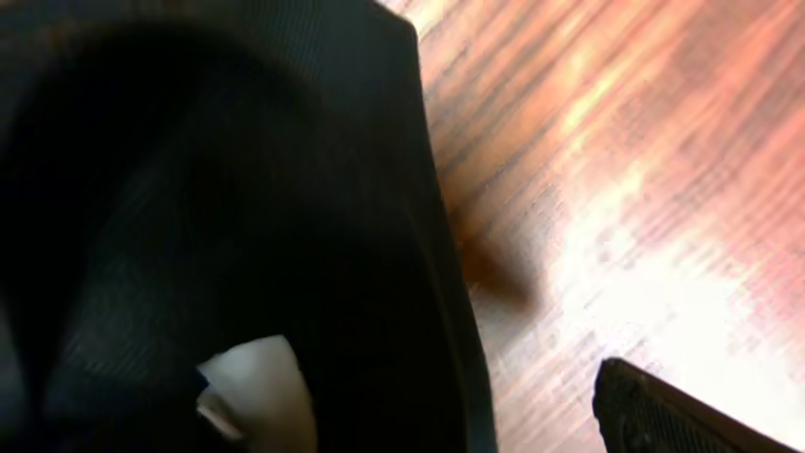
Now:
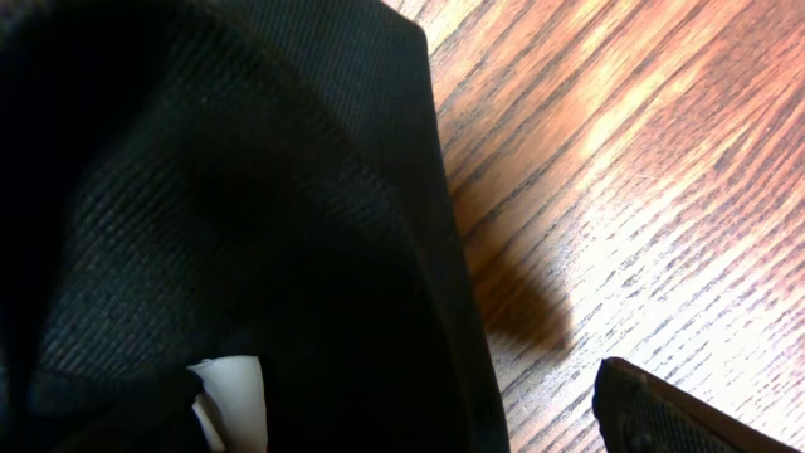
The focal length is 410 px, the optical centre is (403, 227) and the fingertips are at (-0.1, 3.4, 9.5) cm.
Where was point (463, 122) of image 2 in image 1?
[449, 107]
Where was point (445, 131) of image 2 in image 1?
[432, 115]
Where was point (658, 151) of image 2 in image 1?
[629, 135]
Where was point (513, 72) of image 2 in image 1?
[495, 60]
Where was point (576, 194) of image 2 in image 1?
[553, 174]
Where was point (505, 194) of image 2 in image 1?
[487, 174]
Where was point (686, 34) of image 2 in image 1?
[655, 24]
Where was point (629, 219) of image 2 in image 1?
[603, 198]
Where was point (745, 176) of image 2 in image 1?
[709, 159]
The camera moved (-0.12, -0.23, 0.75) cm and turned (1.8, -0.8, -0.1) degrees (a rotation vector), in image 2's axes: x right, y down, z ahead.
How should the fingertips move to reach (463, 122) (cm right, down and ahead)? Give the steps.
Same point in image 1: (449, 107)
Lens distortion: small
Without the rotation = (449, 107) rotated by (-1.8, 0.8, 0.1) degrees = (455, 121)
Parallax in x = 455 - 463 = -8 px, too small to triangulate
Depth by eye ≈ 9.5 cm
Right of the camera = (x - centre x) · depth / focal length = (463 - 403) · 9.5 / 410 = 1.4 cm
Down from the camera = (y - centre y) · depth / focal length = (122 - 227) · 9.5 / 410 = -2.4 cm
From the fingertips = (right, down, depth) - fingertips = (1.4, -2.4, 9.5) - (-0.1, 3.4, 9.5) = (1.5, -5.8, 0.0) cm
Between the fingers? no
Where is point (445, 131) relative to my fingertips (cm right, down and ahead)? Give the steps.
Same point in image 1: (432, 115)
Lens distortion: small
Without the rotation = (432, 115) rotated by (-1.8, 0.8, 0.1) degrees = (438, 129)
Parallax in x = 438 - 445 = -7 px, too small to triangulate
Depth by eye ≈ 9.5 cm
Right of the camera = (x - centre x) · depth / focal length = (445 - 403) · 9.5 / 410 = 1.0 cm
Down from the camera = (y - centre y) · depth / focal length = (131 - 227) · 9.5 / 410 = -2.2 cm
From the fingertips = (right, down, depth) - fingertips = (1.0, -2.2, 9.5) - (-0.1, 3.4, 9.5) = (1.1, -5.6, 0.0) cm
Between the fingers? no
